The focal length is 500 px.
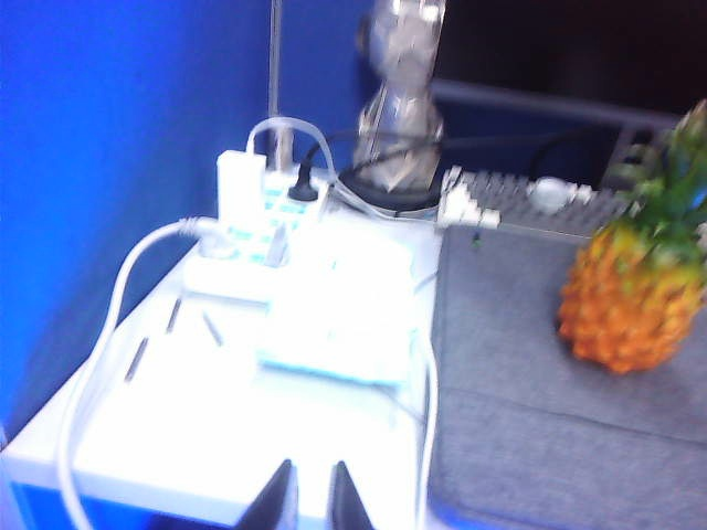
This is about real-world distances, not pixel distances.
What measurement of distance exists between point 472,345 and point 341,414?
126 millimetres

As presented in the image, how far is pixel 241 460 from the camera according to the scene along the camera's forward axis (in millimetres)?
319

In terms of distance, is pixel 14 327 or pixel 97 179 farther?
pixel 97 179

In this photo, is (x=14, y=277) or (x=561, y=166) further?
(x=561, y=166)

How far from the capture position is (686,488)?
0.316 metres

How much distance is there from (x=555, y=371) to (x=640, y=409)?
64mm

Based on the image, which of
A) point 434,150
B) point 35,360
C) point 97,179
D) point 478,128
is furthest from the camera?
point 478,128

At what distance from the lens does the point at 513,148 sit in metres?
0.751

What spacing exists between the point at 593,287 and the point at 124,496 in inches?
14.11

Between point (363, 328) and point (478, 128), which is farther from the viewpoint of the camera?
point (478, 128)

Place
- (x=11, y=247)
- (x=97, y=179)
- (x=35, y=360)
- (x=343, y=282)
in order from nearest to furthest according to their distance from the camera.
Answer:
(x=11, y=247)
(x=35, y=360)
(x=97, y=179)
(x=343, y=282)

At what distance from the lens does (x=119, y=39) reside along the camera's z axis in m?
0.352

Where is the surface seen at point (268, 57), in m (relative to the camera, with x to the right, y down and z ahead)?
(-0.133, -0.294, 0.711)

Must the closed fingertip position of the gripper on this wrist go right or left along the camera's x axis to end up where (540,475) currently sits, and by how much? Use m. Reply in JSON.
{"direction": "right", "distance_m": 0.118}

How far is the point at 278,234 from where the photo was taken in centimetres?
46.7

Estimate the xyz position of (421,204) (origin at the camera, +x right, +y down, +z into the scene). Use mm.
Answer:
(80, -84, 680)

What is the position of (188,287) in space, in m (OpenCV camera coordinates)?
(-0.158, 0.019, 0.456)

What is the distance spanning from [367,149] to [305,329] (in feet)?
1.228

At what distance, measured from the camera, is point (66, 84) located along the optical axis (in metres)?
0.306

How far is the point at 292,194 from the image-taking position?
608 mm

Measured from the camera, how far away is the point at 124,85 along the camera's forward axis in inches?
14.50

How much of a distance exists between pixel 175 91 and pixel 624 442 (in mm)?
455

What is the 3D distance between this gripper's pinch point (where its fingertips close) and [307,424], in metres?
0.267

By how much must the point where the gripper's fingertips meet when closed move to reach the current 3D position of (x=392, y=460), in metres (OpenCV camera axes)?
(0.029, 0.091, 0.237)

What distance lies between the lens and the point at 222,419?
34.6 centimetres

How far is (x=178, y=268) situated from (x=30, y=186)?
22.0 cm

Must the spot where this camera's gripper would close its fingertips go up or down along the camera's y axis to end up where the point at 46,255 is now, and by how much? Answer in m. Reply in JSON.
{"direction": "up", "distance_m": 0.045}
